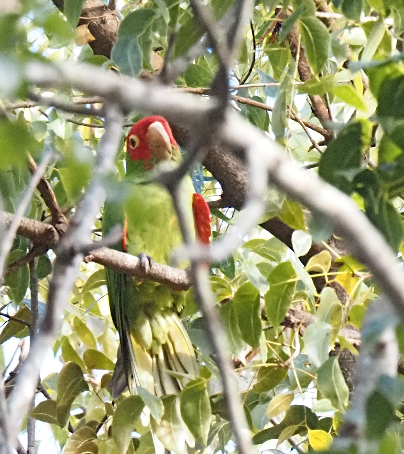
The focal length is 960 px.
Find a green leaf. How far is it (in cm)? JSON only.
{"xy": [345, 156], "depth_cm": 84.9}
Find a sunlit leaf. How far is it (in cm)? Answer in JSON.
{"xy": [196, 409], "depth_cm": 102.5}
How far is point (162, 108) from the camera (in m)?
0.662
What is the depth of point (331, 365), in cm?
92.1
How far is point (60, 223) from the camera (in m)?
1.043
